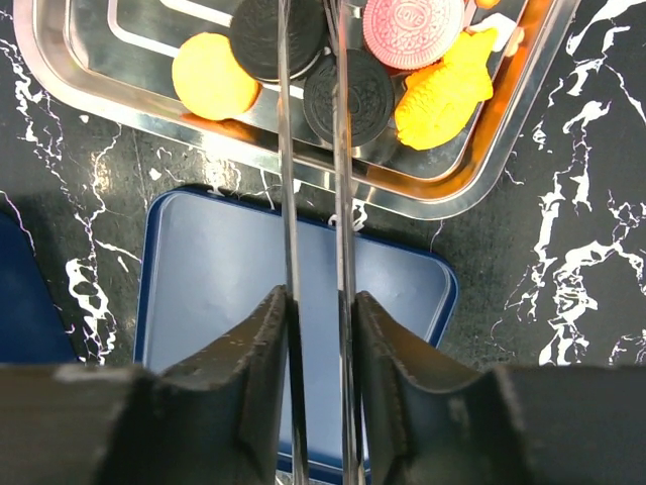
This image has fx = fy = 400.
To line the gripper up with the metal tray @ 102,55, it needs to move 0.118 m to the left.
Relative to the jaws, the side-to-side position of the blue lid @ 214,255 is 0.067 m to the left.
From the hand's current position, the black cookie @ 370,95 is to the right.
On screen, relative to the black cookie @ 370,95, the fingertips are lower.
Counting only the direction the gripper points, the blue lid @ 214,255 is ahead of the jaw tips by 0.072 m.
